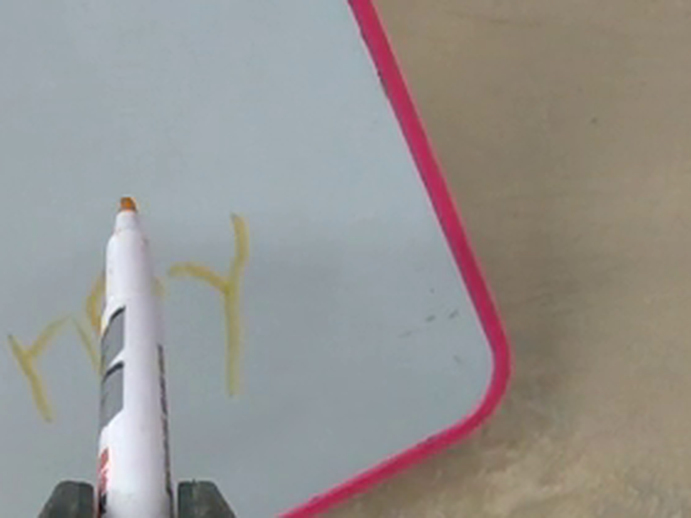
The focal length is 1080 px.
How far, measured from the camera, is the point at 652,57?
1.460 ft

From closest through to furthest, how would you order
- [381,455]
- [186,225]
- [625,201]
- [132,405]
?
[132,405] < [186,225] < [381,455] < [625,201]

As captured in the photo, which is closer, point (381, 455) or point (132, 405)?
point (132, 405)

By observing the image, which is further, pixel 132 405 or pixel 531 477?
pixel 531 477

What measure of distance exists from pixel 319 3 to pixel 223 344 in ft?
0.328

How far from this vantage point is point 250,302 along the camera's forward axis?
32.1cm

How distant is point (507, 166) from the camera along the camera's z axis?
43.1cm

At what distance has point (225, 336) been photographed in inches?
12.66

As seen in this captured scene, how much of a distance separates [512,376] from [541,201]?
7.1cm

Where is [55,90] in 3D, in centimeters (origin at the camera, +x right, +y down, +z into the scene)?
(-7.8, -4.5, 28.5)

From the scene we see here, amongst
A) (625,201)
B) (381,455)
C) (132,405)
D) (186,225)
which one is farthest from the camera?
(625,201)

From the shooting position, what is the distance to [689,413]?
1.235 ft

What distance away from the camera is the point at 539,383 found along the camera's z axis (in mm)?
388

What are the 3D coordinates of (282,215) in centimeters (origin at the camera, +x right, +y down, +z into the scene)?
(-1.9, -1.2, 31.5)

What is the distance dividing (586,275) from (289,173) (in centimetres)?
14.0

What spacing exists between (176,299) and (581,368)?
15.2 centimetres

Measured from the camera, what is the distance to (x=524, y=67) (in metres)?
0.451

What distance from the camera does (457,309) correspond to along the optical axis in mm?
343

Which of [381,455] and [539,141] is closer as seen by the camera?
[381,455]

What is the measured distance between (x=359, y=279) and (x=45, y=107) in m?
0.106

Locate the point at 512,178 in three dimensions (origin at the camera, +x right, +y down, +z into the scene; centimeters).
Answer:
(6.0, -2.9, 42.8)

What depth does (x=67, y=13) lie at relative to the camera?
0.921ft

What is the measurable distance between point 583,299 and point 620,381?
33mm
